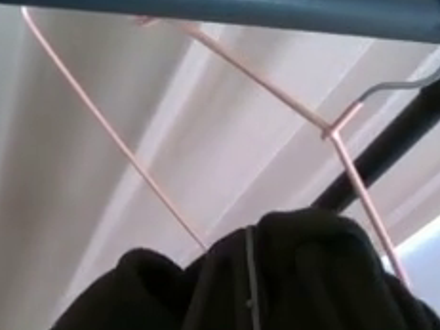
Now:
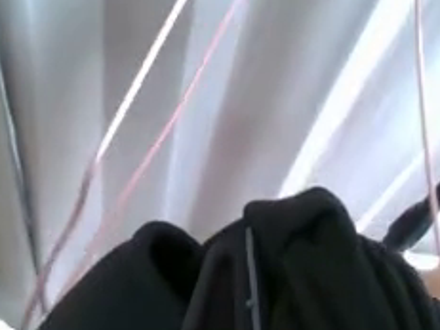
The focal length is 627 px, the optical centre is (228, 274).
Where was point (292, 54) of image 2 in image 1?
[76, 134]
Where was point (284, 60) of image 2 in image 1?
[68, 139]
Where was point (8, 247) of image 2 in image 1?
out of view
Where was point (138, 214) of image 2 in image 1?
out of view
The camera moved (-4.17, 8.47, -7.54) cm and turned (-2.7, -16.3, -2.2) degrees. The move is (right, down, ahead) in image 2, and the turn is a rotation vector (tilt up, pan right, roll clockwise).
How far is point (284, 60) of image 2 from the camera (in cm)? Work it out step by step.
In image 1: (68, 139)
Lens distortion: small
With the camera's turn undone = (68, 139) rotated by (2.7, 16.3, 2.2) degrees = (255, 110)
Shift in y = 110 − 60 = 50 px
Pixels from centre = 110 − 274 = -164 px
Depth = (focal length × move down − pixels from centre × move ahead) ÷ shift = (627 × 8.47 − (-164) × (-7.54)) ÷ 50 = (5310.69 − 1236.56) ÷ 50 = 4074.13 ÷ 50 = 81.5 cm
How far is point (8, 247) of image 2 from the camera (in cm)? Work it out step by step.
In image 1: out of view, so can't triangulate
Depth by eye ≈ 100.6 cm
